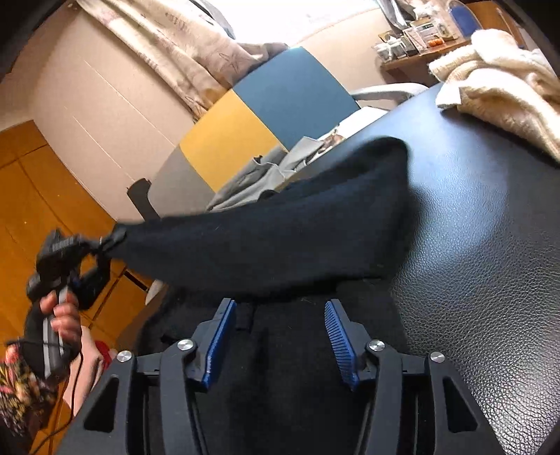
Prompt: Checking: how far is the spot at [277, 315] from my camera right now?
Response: 0.164 m

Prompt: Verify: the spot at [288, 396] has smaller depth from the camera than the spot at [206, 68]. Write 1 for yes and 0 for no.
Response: 1

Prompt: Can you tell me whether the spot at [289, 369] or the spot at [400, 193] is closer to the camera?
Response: the spot at [289, 369]

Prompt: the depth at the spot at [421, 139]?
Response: 0.201 m

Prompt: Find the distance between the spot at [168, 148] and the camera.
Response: 1.108 m

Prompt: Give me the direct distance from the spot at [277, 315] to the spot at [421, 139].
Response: 0.259 m

